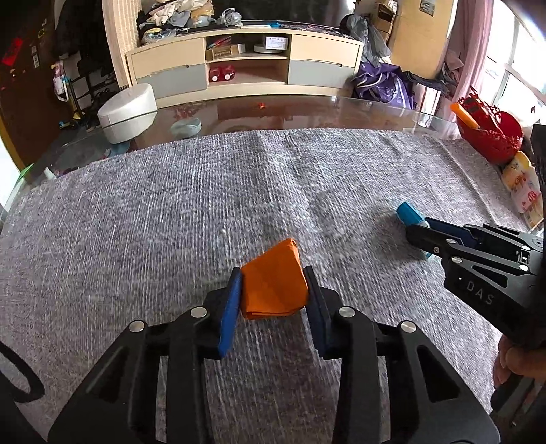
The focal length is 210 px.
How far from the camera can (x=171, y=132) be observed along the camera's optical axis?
0.798 feet

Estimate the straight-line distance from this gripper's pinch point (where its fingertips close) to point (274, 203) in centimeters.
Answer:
6.2

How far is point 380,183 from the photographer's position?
19.5 centimetres

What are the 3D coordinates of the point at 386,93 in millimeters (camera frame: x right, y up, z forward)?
(749, 841, 1070)

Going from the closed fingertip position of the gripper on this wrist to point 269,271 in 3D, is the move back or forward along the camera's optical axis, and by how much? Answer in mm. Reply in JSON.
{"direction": "back", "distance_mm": 24}

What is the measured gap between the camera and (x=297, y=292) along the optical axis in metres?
0.097

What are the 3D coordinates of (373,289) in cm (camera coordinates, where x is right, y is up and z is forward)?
(7.1, -4.9, 13.2)

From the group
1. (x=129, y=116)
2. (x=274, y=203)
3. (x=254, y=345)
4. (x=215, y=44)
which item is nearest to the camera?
(x=254, y=345)

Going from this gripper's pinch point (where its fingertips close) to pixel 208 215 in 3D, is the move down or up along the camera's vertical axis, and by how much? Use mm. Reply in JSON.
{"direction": "up", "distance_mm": 38}

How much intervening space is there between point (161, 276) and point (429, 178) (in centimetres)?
30.4

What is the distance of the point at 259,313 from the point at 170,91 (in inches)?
54.82

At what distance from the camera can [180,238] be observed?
0.147m

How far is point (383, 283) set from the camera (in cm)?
13.4

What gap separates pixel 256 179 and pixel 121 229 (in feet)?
0.429

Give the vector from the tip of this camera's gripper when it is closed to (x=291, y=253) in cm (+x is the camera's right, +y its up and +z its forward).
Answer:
(1.0, 1.8, -2.3)

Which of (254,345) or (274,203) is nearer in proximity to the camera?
(254,345)

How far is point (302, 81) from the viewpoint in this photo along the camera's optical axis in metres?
1.130

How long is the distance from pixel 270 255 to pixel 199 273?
2.19 inches

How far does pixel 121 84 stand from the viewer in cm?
81.8

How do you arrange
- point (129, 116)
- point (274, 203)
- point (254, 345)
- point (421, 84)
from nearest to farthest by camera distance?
point (254, 345) → point (274, 203) → point (129, 116) → point (421, 84)

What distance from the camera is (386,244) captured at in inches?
6.05

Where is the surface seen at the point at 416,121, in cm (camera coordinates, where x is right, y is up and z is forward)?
(29.1, 20.2, 32.3)

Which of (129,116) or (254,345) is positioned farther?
(129,116)

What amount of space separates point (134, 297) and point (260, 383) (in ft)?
0.332

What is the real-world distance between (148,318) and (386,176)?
0.252m

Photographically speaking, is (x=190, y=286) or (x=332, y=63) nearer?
(x=190, y=286)

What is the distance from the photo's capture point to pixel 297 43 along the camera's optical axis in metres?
0.910
